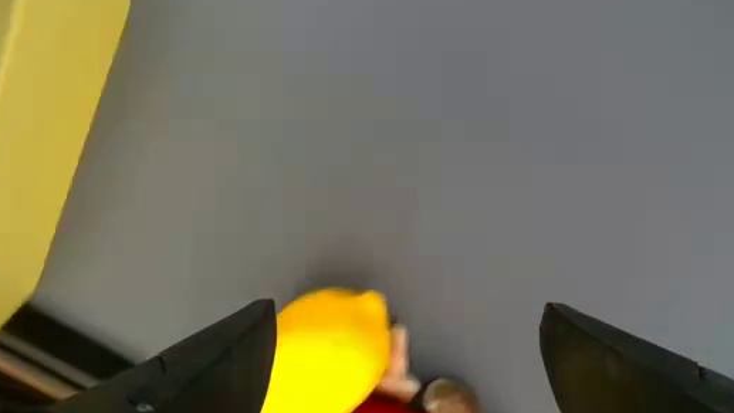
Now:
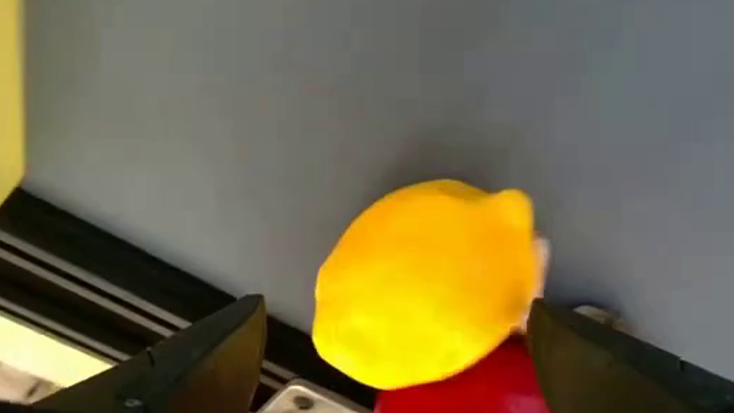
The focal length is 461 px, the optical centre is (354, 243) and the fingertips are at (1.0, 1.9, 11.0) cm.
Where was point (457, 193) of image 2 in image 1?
[339, 295]
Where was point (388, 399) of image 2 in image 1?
out of view
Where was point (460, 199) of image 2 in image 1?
[341, 299]
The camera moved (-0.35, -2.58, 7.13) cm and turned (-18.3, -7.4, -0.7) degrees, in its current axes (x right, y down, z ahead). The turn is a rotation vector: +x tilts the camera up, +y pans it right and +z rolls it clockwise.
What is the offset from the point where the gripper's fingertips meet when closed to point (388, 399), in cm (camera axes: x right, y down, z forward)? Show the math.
Match in image 1: out of view, so can't triangulate
Depth ≈ 14.8 cm
Right of the camera = (x − centre x) × depth / focal length = (388 − 354) × 14.8 / 461 = 1.1 cm
Down from the camera = (y − centre y) × depth / focal length = (399 − 243) × 14.8 / 461 = 5.0 cm
From the fingertips = (right, down, depth) − fingertips = (1.1, 5.0, 14.8) − (1.0, 1.9, 11.0) = (0.1, 3.1, 3.8) cm
If I closed now, would that point be between the fingertips? no
